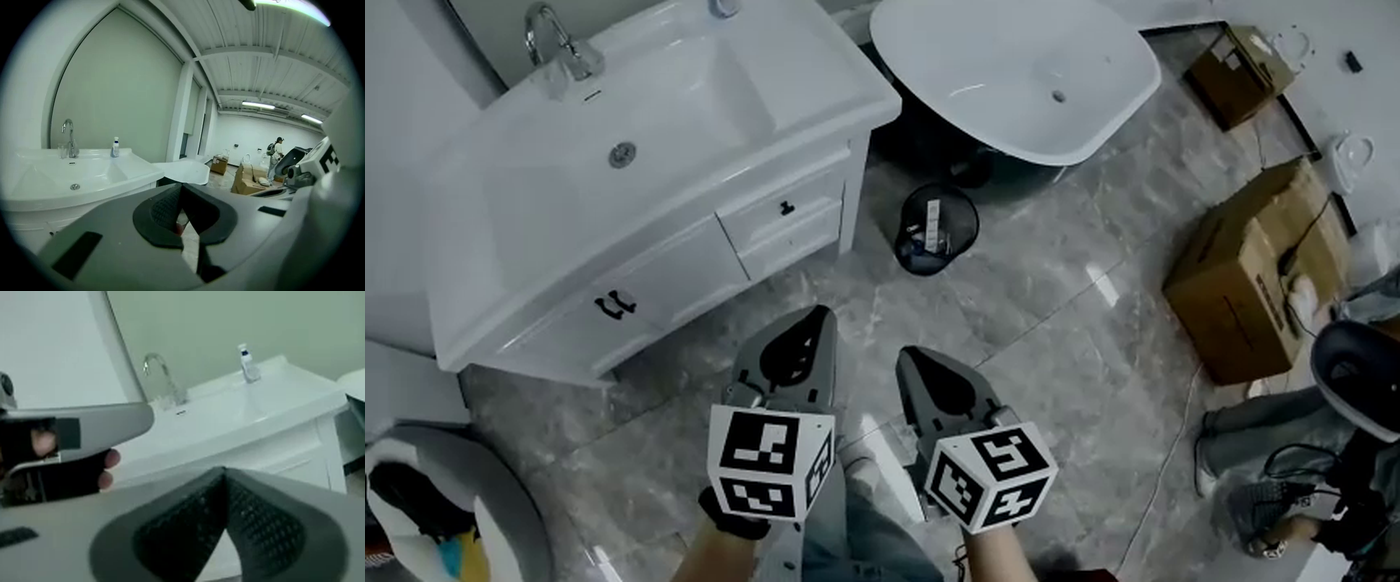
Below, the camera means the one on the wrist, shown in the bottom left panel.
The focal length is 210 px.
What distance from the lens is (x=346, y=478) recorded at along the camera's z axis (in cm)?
99.1

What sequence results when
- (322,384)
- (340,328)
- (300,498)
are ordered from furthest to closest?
(340,328), (322,384), (300,498)

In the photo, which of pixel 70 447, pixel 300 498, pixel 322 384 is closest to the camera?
pixel 300 498

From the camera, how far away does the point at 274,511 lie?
0.076 m

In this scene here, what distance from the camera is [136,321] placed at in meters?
0.986

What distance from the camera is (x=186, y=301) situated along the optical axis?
2.941 ft

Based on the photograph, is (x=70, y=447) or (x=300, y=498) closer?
(x=300, y=498)

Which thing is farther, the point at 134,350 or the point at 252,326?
the point at 134,350

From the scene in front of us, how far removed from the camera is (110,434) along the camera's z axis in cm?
14.6

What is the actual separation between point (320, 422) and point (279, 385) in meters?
0.209

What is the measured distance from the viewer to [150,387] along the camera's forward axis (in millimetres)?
1123

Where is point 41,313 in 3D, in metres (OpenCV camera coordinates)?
(-0.765, -0.562, 0.926)

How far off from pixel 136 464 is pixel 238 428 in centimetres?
26.8

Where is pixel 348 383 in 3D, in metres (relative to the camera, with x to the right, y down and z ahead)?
(0.697, -0.188, 0.710)

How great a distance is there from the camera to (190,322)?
940mm

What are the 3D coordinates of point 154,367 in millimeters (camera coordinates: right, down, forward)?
(-153, -345, 1070)

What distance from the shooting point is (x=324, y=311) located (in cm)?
77.8

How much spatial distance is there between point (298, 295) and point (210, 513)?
1110 mm

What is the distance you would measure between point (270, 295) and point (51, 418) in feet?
3.476

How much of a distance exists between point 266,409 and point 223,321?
0.616 meters

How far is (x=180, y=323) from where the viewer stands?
0.952m

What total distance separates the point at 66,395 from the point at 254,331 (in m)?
1.022
